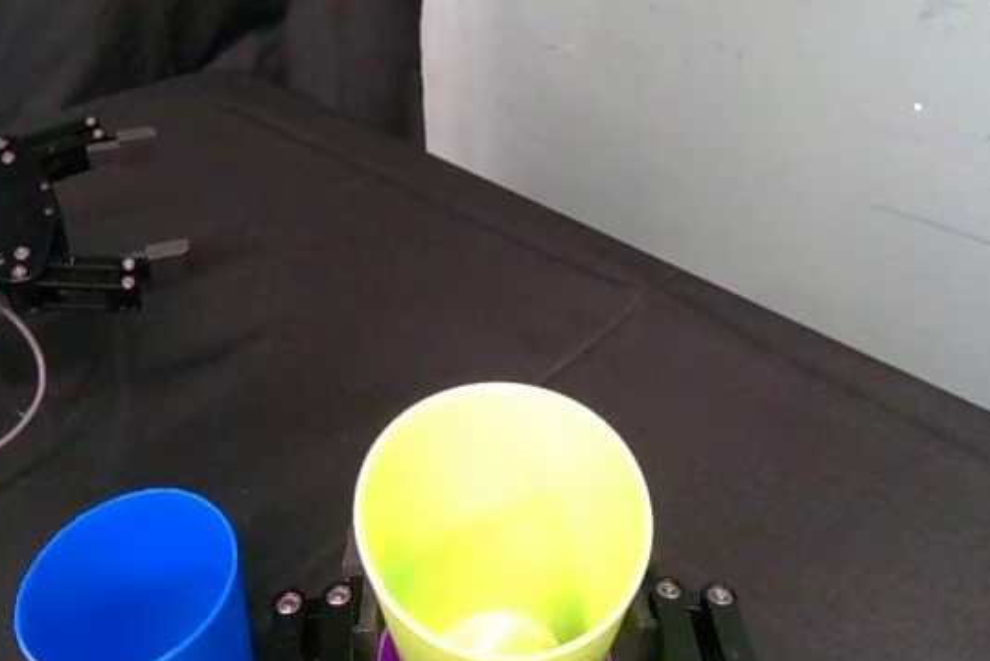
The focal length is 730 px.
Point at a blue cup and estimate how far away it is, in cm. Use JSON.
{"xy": [131, 612], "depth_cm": 26.0}
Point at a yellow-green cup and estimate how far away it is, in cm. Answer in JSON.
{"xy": [503, 507], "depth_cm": 17.6}
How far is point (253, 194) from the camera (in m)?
0.572
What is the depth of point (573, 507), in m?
0.169
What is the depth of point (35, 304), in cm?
31.3
